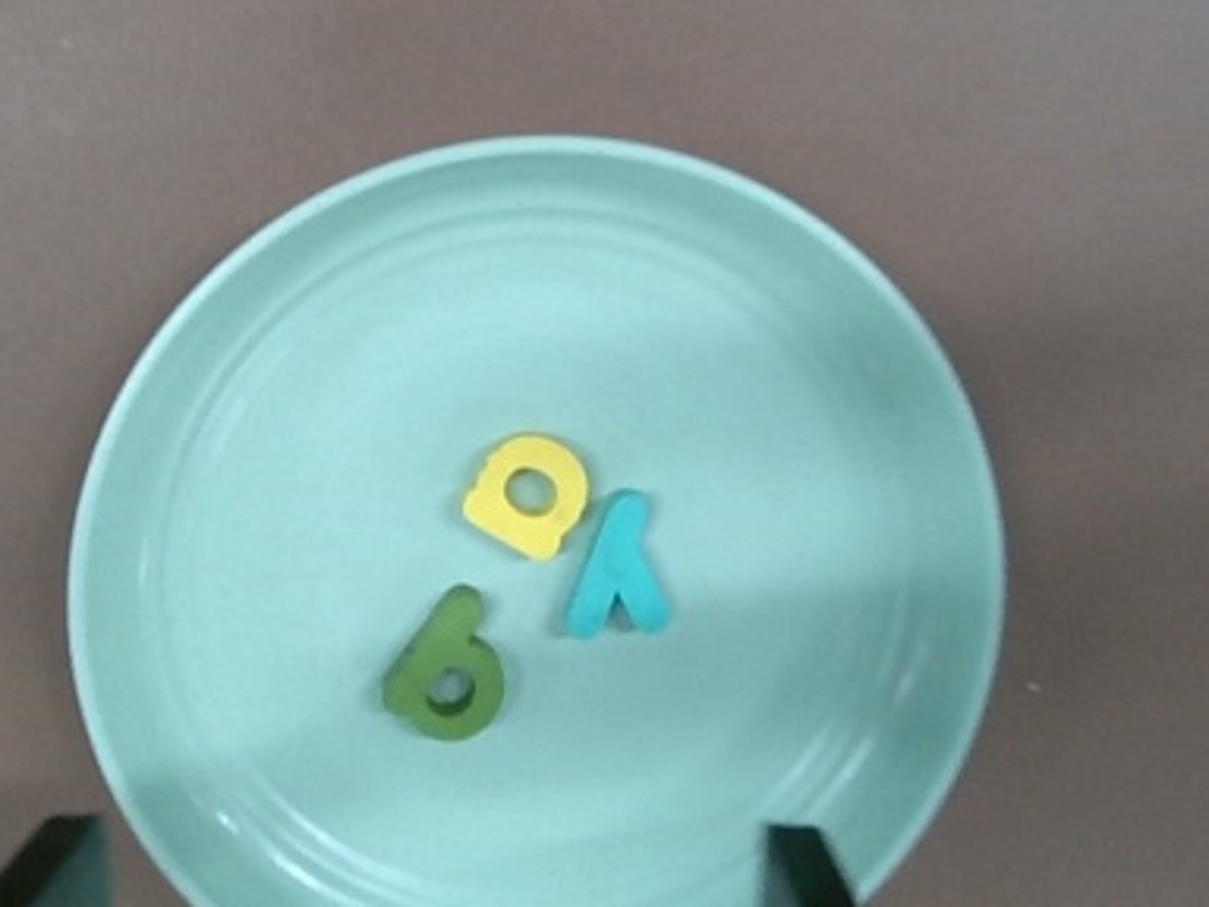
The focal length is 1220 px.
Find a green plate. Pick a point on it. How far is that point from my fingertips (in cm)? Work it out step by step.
Where the fingertips would meet: pixel (444, 861), depth ~ 16.4 cm
Green plate: pixel (539, 877), depth ~ 28.9 cm
Forward = object depth - fingertip depth = 28.9 - 16.4 = 12.5 cm
Right of the fingertips ~ 1.4 cm
Down from the fingertips ~ 5.0 cm
Total distance = sqrt(forward**2 + right**2 + down**2) = sqrt(12.5**2 + 1.4**2 + 5.0**2) = 13.5 cm
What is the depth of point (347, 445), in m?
0.27
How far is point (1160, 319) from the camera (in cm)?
28.4
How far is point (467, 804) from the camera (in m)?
0.29
